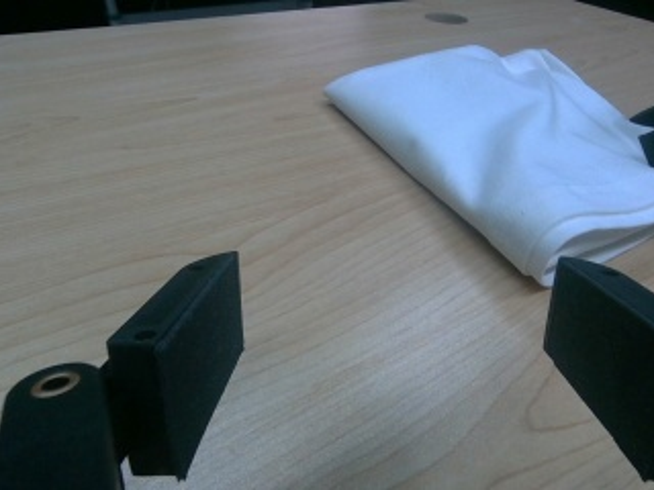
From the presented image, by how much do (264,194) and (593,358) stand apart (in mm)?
167

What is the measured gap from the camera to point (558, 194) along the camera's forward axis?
0.17 metres

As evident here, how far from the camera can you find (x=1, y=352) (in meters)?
0.15

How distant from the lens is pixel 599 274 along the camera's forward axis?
0.272 feet

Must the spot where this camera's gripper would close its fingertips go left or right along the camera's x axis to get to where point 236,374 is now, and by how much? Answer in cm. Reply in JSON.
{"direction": "left", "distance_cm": 4.5}

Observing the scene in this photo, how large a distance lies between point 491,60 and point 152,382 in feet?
0.95

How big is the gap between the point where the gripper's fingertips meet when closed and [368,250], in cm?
7.7

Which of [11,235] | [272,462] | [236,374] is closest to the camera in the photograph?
[272,462]

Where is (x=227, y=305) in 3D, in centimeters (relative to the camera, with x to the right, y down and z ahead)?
(-2.0, 1.3, 9.4)

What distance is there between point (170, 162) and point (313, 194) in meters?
0.08

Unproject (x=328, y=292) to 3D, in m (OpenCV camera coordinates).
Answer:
(0.001, 0.018, 0.170)

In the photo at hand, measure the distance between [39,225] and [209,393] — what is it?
159 mm

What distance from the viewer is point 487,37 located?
1.447 feet

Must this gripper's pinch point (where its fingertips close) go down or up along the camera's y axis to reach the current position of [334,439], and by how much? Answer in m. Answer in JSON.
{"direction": "down", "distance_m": 0.048}

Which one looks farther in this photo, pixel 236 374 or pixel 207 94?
pixel 207 94

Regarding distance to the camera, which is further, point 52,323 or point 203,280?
point 52,323

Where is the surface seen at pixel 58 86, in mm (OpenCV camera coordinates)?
(-185, -109, 315)

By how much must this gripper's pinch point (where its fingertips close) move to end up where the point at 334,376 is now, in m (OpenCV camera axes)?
(-0.014, 0.035, 0.030)

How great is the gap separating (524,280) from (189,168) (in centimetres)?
17.3

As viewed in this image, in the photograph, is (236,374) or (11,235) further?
(11,235)

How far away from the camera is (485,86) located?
0.25m

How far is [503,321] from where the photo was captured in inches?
6.31

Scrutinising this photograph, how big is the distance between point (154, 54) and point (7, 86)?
0.356 ft

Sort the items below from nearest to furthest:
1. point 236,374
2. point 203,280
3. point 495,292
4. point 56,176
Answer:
point 203,280 < point 236,374 < point 495,292 < point 56,176

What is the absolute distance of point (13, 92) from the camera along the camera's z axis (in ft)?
1.00

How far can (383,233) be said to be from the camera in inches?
7.79

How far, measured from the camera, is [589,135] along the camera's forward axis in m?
0.23
